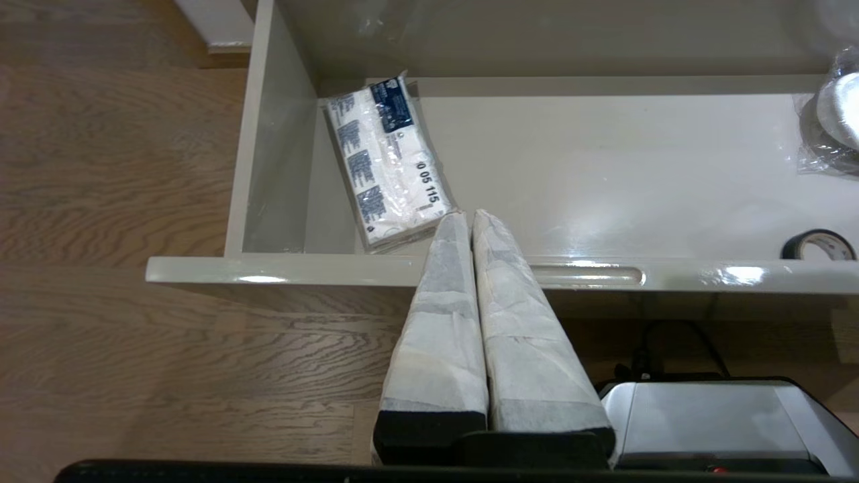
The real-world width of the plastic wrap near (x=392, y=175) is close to 4.1 inches.
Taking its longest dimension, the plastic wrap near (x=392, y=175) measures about 7.6 inches.
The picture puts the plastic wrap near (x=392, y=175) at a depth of 19.5 inches.
